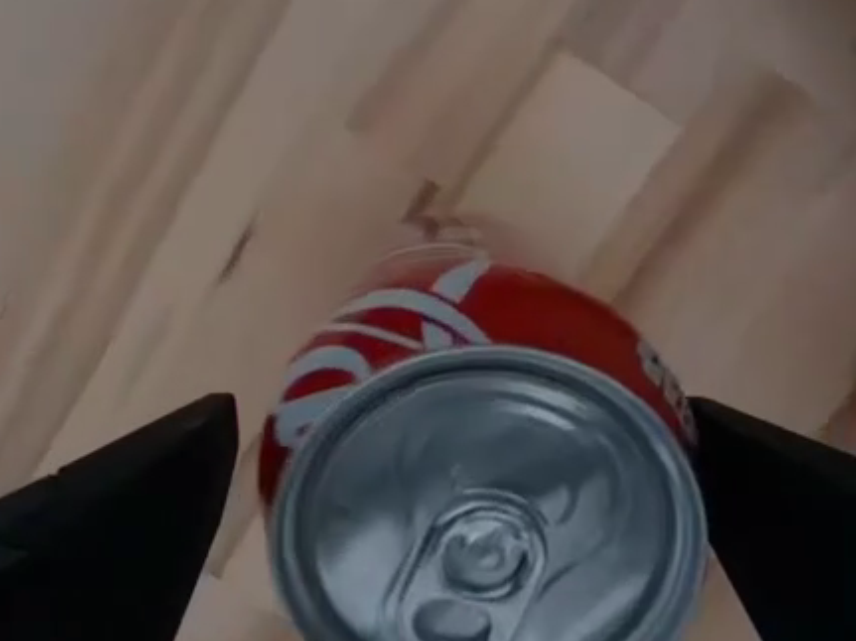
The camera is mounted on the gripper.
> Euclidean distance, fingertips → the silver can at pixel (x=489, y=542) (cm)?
roughly 2.8 centimetres
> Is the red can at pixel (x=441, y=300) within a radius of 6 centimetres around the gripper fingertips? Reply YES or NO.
YES.
